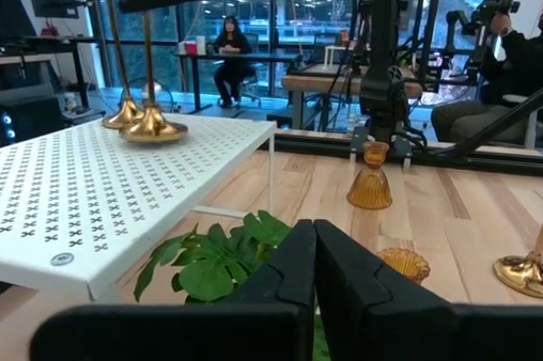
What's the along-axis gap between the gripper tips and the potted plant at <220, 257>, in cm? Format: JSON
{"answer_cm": 7.5}
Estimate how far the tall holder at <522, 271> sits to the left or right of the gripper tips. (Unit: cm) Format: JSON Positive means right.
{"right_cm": 24.7}
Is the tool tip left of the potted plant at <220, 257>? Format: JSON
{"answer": false}
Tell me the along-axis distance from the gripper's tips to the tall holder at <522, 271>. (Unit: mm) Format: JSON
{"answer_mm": 218}
